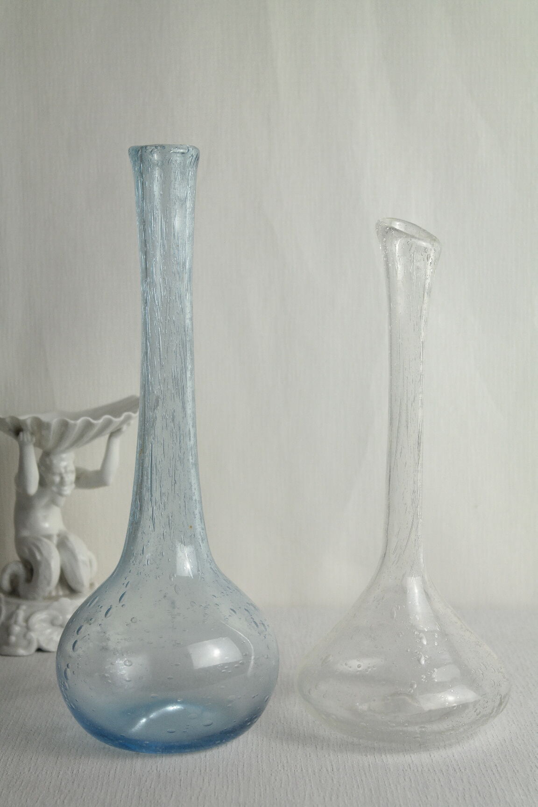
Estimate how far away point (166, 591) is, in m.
0.995
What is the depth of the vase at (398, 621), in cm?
108.2
